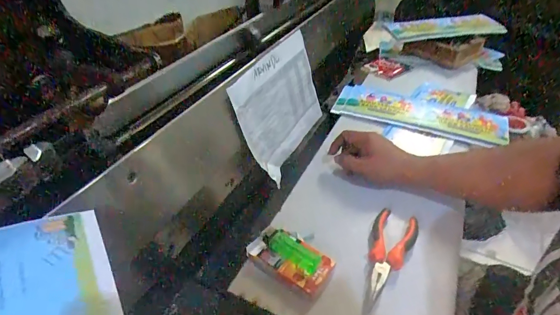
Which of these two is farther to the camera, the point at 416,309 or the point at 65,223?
the point at 416,309

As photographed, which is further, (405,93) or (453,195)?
(405,93)

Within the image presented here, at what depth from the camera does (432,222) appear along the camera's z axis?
47.5cm

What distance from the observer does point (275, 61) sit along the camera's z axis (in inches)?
25.92

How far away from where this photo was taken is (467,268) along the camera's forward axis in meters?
0.522

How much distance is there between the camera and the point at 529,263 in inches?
45.12

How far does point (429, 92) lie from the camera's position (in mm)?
772

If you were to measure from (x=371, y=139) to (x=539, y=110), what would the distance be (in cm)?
115.9

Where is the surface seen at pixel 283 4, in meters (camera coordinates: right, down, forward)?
(0.007, -0.307, 0.683)

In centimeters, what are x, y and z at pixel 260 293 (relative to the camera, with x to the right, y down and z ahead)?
(-2.2, 15.8, 39.5)

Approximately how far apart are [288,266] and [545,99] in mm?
1404

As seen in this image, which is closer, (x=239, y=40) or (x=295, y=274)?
(x=295, y=274)

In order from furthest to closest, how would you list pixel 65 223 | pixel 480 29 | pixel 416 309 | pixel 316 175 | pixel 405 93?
pixel 480 29 > pixel 405 93 > pixel 316 175 > pixel 416 309 > pixel 65 223

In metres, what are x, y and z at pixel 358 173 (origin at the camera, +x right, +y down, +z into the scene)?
(0.125, 0.026, 0.543)

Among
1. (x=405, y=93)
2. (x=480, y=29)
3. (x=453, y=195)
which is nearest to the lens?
(x=453, y=195)

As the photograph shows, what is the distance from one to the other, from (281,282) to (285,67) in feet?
1.452

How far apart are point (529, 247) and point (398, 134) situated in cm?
89.5

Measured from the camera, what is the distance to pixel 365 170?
0.540 meters

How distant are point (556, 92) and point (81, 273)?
1.621m

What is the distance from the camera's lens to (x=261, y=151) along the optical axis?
1.988ft

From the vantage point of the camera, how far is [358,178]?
541mm

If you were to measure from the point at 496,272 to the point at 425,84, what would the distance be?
45.5cm

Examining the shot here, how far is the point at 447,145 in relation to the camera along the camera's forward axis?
2.058ft
